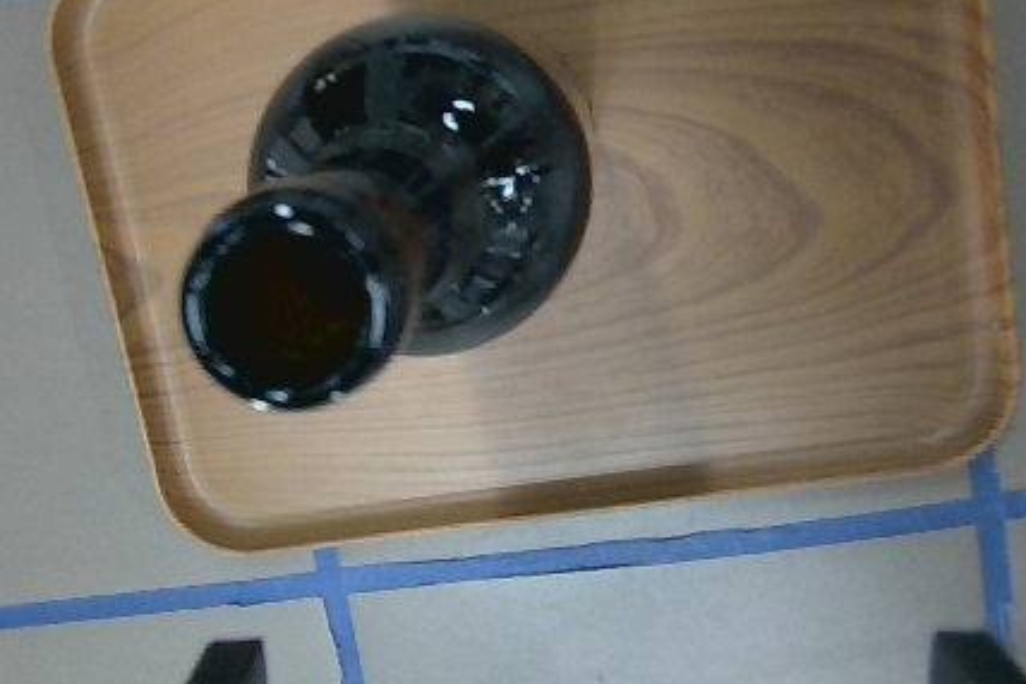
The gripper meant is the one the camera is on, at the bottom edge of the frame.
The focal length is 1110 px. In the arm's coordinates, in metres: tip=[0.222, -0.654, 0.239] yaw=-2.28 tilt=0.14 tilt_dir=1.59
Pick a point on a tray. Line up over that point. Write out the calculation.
Tray: pixel (777, 308)
Spot straight below the gripper: (611, 297)
Offset right in the picture ≈ 0.057 m
Offset up in the picture ≈ -0.002 m
Picture right, in the arm's axes = (cos(yaw), sin(yaw)) = (cos(-2.28), sin(-2.28)) = (-0.651, -0.759)
Picture up, in the arm's axes = (-sin(yaw), cos(yaw)) = (0.759, -0.651)
Move = offset right · picture right + offset up · picture up = 0.057 · (-0.651, -0.759) + (-0.002) · (0.759, -0.651) = (-0.039, -0.042) m
Goal = tip + move = (0.222, -0.654) + (-0.039, -0.042) = (0.183, -0.696) m
Distance to move = √((-0.039)² + (-0.042)²) = 0.057 m
Lined up before moving (within 0.02 m)? 0.057 ≥ 0.02, so no
